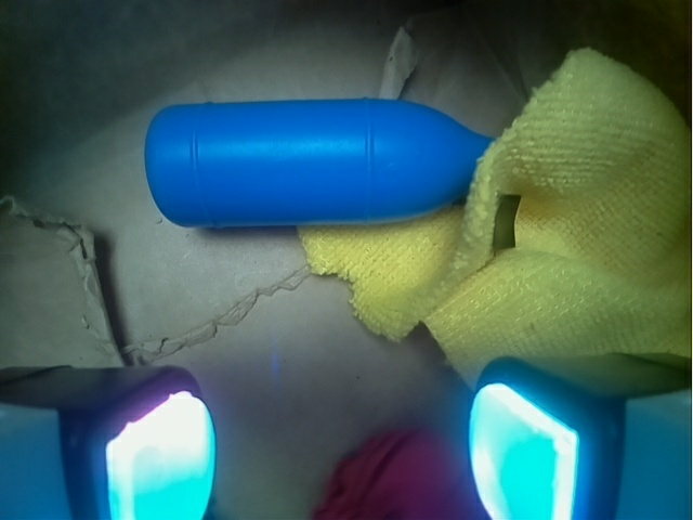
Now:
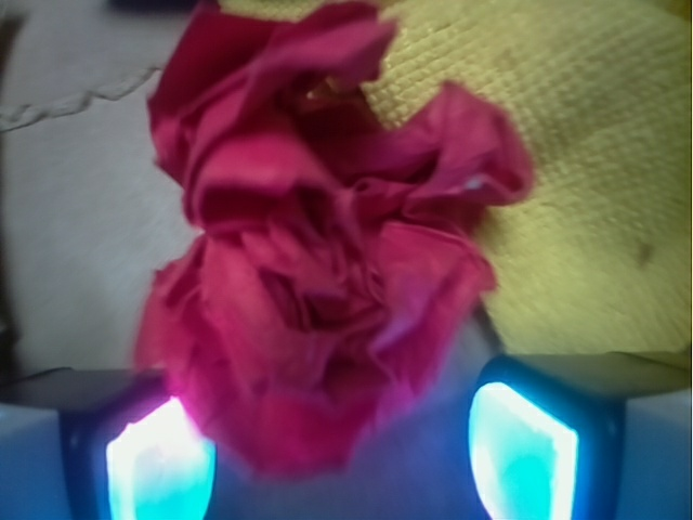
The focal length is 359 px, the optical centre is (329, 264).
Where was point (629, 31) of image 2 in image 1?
[604, 311]
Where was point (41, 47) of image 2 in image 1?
[150, 274]
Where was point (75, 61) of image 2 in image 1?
[189, 289]
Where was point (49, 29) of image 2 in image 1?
[150, 256]
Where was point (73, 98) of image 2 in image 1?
[199, 325]
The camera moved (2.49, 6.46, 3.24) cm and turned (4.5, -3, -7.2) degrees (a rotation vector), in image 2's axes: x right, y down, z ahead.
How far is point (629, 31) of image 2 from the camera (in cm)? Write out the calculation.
Match in image 1: (604, 311)
Lens distortion: too large to triangulate
Depth ≈ 4.9 cm
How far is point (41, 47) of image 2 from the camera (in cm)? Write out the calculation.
Match in image 1: (150, 274)
Lens distortion: too large to triangulate
Depth ≈ 8.6 cm
